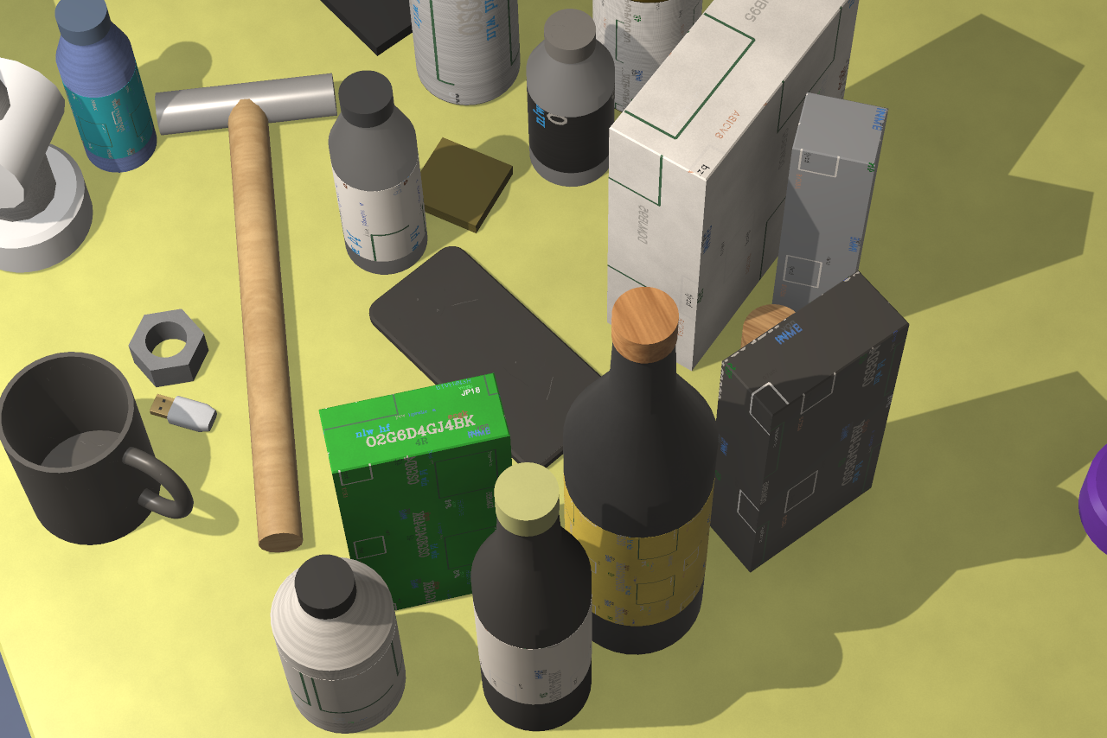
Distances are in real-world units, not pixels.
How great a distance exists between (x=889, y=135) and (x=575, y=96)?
21.8cm

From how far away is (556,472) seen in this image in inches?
52.59

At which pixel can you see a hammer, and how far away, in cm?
(259, 270), 137.6 cm

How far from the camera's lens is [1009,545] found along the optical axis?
1309mm

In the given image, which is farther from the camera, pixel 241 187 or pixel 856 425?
pixel 241 187

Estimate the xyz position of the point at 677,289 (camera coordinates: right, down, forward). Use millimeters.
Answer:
(69, -44, 1301)

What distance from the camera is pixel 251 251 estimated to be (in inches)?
54.44

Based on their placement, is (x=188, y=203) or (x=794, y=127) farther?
(x=188, y=203)

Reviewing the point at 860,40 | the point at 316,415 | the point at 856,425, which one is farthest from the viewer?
the point at 860,40

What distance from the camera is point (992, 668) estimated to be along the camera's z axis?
127.3 cm

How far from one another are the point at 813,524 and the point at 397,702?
253 mm

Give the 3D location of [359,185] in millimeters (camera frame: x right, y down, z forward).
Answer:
(-110, -104, 1322)

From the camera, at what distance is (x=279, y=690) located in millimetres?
1272

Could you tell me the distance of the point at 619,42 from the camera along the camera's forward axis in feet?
4.578

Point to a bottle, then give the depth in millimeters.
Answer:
(642, 481), 1109 millimeters

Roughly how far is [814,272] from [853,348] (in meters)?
0.170

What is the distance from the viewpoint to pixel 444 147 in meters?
1.438

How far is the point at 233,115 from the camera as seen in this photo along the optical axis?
143.5 cm

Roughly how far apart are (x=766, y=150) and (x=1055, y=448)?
250 mm
